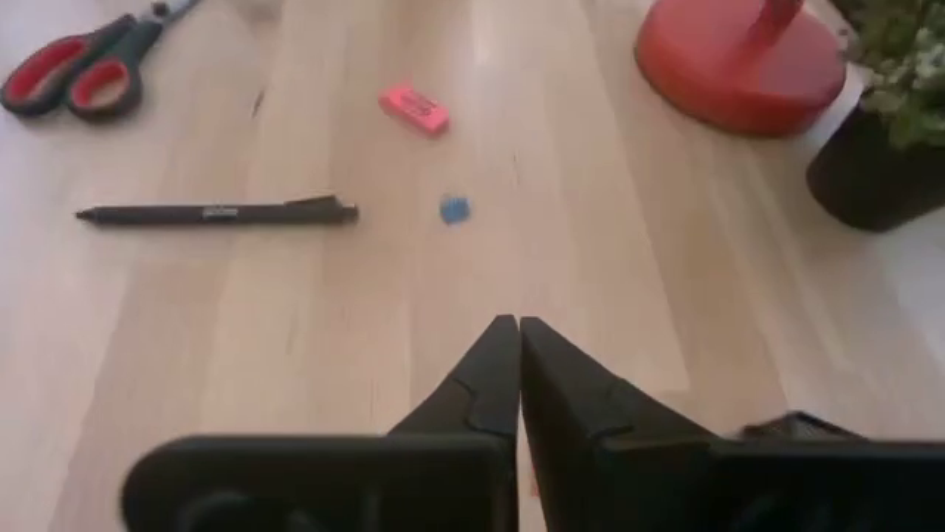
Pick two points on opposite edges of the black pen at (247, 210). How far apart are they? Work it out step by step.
True size ~ 14.8 cm
Opposite edges: (76, 213), (357, 209)
Size in pixels = sqrt((357 - 76)**2 + (213 - 209)**2) = 281 px
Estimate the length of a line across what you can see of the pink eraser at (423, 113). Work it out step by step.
True size ~ 4.8 cm
Opposite edges: (385, 91), (447, 127)
Size in pixels = sqrt((447 - 385)**2 + (127 - 91)**2) = 72 px
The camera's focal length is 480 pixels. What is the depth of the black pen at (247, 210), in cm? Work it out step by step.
Distance = focal length * true size / size in pixels = 480 * 14.8 / 281 = 25.3 cm
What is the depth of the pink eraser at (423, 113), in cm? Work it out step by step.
Distance = focal length * true size / size in pixels = 480 * 4.8 / 72 = 32.0 cm
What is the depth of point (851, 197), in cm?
28.5
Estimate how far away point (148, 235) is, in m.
0.25
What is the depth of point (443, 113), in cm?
30.5
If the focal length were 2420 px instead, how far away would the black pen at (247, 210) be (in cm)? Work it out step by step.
Distance = focal length * true size / size in pixels = 2420 * 14.8 / 281 = 127.5 cm
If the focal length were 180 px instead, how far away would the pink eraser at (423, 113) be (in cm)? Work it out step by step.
Distance = focal length * true size / size in pixels = 180 * 4.8 / 72 = 12.0 cm
